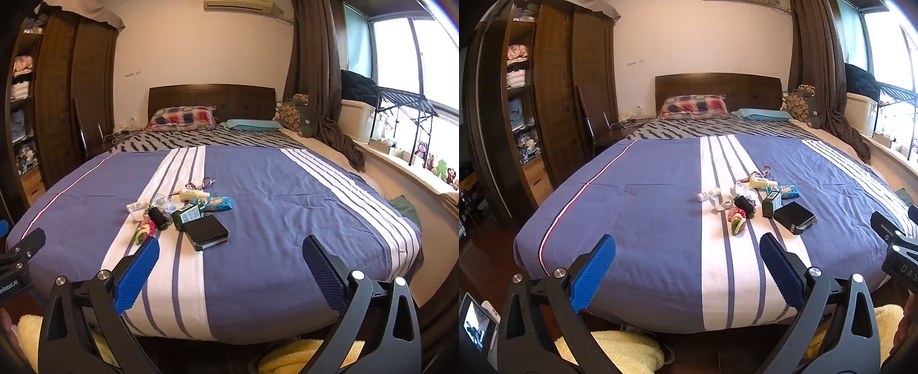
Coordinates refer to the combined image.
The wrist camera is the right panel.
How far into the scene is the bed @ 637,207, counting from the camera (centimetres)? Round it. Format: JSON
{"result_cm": 43}
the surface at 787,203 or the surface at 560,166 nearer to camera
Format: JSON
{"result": "surface at 787,203"}
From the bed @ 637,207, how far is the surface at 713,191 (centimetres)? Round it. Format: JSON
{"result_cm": 20}
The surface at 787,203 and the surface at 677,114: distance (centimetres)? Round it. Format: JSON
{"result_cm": 142}
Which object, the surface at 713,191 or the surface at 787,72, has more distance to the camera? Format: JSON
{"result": "surface at 787,72"}
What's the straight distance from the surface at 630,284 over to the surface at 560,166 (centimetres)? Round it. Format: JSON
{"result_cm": 139}
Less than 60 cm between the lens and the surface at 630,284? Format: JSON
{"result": true}
